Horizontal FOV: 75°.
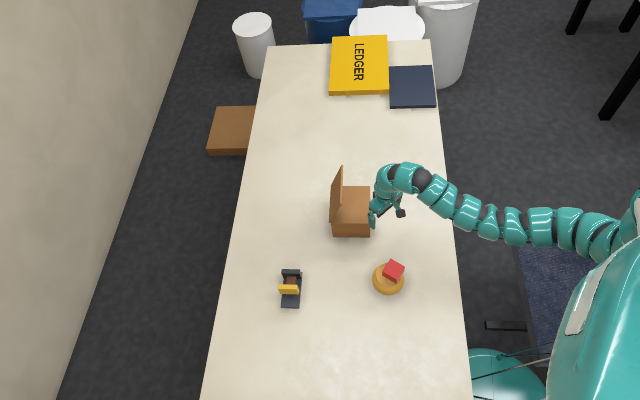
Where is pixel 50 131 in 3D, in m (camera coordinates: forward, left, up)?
(2.123, 1.381, 0.351)

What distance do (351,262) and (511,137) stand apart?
5.771 ft

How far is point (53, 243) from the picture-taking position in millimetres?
2143

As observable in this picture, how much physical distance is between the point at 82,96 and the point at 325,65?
4.581 feet

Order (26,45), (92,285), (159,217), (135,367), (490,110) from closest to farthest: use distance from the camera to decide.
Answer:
(26,45)
(135,367)
(92,285)
(159,217)
(490,110)

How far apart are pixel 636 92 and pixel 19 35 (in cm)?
370.1

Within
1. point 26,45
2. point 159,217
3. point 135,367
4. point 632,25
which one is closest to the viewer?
point 26,45

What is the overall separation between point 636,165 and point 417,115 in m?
1.610

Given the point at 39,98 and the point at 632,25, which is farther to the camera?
the point at 632,25

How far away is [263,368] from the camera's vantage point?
4.693ft

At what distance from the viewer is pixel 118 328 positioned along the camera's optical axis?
7.639 ft

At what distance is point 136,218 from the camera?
271.2cm

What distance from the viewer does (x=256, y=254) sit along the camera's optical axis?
1.664 metres

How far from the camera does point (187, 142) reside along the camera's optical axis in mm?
3022

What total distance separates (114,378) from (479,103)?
9.358 feet

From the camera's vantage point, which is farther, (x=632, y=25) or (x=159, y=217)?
(x=632, y=25)

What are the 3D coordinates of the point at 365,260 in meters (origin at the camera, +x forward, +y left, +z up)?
(1.604, -0.176, -0.234)

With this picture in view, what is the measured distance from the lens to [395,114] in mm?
1985

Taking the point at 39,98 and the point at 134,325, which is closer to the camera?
the point at 39,98

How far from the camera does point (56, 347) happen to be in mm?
2164

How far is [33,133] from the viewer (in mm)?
2015

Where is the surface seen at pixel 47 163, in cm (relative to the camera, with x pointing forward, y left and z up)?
(210.3, 138.3, 18.5)

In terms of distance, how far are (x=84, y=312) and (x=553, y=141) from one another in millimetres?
3073
